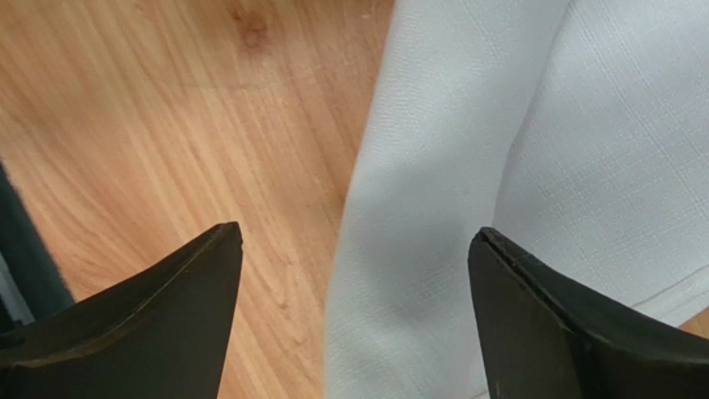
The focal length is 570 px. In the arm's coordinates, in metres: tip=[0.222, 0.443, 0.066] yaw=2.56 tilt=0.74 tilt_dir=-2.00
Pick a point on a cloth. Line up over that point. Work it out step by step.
Cloth: at (622, 115)
Spot straight below the gripper: (361, 220)
Offset right in the image: about 0.081 m
Offset up in the image: about 0.031 m
Image right, in the arm's axes = (cos(yaw), sin(yaw)) = (cos(2.56), sin(2.56)) = (-0.836, 0.549)
Image up, in the arm's axes = (-sin(yaw), cos(yaw)) = (-0.549, -0.836)
Move = offset right * image right + offset up * image up = 0.081 * (-0.836, 0.549) + 0.031 * (-0.549, -0.836) = (-0.085, 0.019) m
New position = tip + move = (0.222, 0.443) + (-0.085, 0.019) = (0.137, 0.462) m
Length of the move = sqrt((-0.085)^2 + 0.019^2) = 0.087 m
Lined up already (within 0.02 m)? 0.087 >= 0.02, so no
